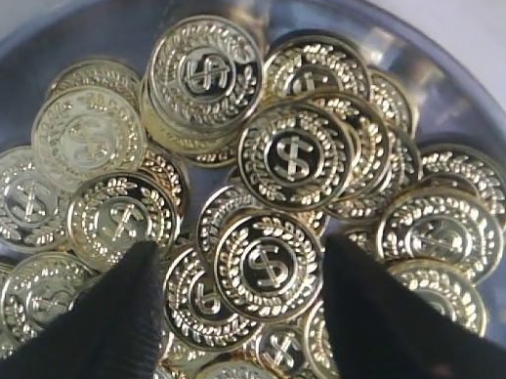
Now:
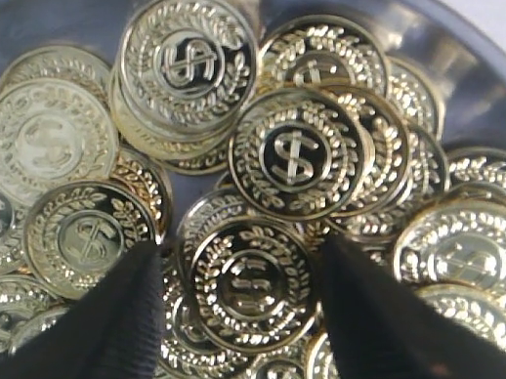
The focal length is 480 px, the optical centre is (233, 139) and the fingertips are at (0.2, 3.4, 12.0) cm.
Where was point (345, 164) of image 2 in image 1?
[335, 162]
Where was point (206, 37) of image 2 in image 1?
[221, 53]
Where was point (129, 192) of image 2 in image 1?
[154, 182]
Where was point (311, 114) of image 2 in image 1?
[306, 122]
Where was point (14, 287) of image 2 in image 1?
[53, 262]
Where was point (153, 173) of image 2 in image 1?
[175, 165]
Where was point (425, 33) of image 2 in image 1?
[400, 51]
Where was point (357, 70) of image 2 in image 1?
[344, 80]
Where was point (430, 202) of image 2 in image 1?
[406, 190]
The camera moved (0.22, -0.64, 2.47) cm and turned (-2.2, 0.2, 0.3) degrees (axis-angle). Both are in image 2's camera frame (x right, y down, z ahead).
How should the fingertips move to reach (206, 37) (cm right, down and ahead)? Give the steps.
Match in image 1: (221, 53)
Lens distortion: small, but the parallax is too slight for a reliable depth
Depth: about 11.9 cm
Right of the camera = (x - centre x) * depth / focal length = (206 - 233) * 11.9 / 480 = -0.7 cm
Down from the camera = (y - centre y) * depth / focal length = (37 - 139) * 11.9 / 480 = -2.5 cm
From the fingertips = (right, down, depth) - fingertips = (-0.7, -2.5, 11.9) - (0.2, 3.4, 12.0) = (-0.9, -5.9, -0.1) cm
Between the fingers? no
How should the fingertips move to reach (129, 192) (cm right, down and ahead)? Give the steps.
Match in image 1: (154, 182)
Lens distortion: small
Without the rotation = (154, 182) rotated by (2.2, -0.2, -0.3) degrees = (153, 164)
Shift in y = 164 - 192 = -28 px
Pixels from centre = 164 - 139 = 25 px
Depth = (focal length * move down - pixels from centre * move ahead) / shift = (480 * (-0.64) - 25 * 2.47) / (-28) = (-307.2 - 61.75) / (-28) = -368.95 / (-28) = 13.2 cm
Right of the camera = (x - centre x) * depth / focal length = (129 - 233) * 13.2 / 480 = -2.9 cm
Down from the camera = (y - centre y) * depth / focal length = (192 - 139) * 13.2 / 480 = 1.5 cm
From the fingertips = (right, down, depth) - fingertips = (-2.9, 1.5, 13.2) - (0.2, 3.4, 12.0) = (-3.1, -1.9, 1.2) cm
Between the fingers? no
